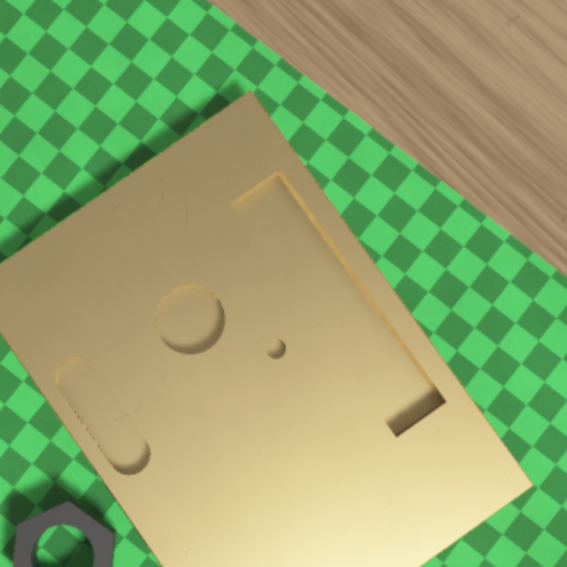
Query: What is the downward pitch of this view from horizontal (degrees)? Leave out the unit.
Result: 82
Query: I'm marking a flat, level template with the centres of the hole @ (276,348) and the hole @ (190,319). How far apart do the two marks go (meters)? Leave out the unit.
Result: 0.03
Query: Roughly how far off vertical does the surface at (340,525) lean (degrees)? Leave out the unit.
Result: 90
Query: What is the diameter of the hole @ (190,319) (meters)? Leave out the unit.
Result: 0.02
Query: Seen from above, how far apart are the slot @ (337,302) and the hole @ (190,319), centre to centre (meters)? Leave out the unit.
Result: 0.05
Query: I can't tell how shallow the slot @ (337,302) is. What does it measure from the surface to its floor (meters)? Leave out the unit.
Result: 0.01
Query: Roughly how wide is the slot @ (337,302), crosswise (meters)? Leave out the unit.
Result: 0.02
